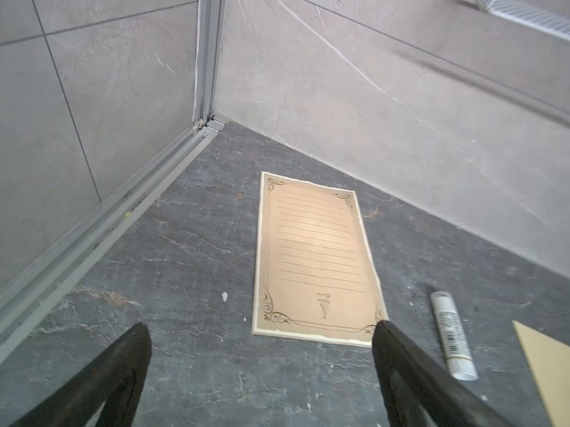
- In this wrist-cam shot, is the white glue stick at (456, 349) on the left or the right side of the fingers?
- right
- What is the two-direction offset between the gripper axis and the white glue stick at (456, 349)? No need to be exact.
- right by 24 centimeters, down by 20 centimeters
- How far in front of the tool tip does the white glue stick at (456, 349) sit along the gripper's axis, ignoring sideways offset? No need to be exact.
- approximately 12 centimeters
